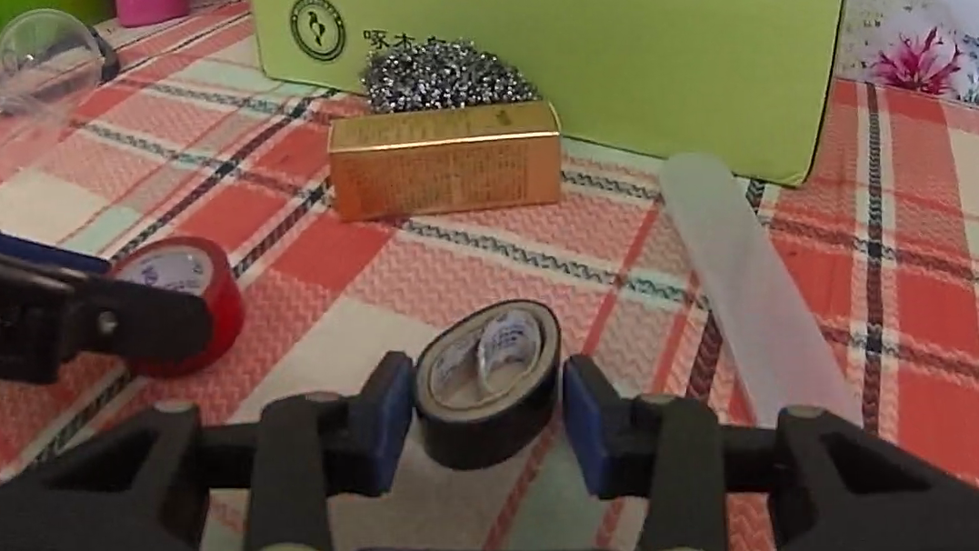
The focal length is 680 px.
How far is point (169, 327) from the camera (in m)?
0.144
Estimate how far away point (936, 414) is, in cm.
15.4
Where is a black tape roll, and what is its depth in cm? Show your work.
Position in the image: (490, 375)
Edges: (488, 307), (488, 465)
Span in pixels = 465 - 307 = 158 px
Physical span ≈ 3.5 cm
Distance from the camera = focal length · physical span / span in pixels = 680 · 3.5 / 158 = 15.1 cm
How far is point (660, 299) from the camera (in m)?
0.202
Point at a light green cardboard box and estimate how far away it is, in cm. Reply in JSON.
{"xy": [662, 47], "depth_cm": 24.1}
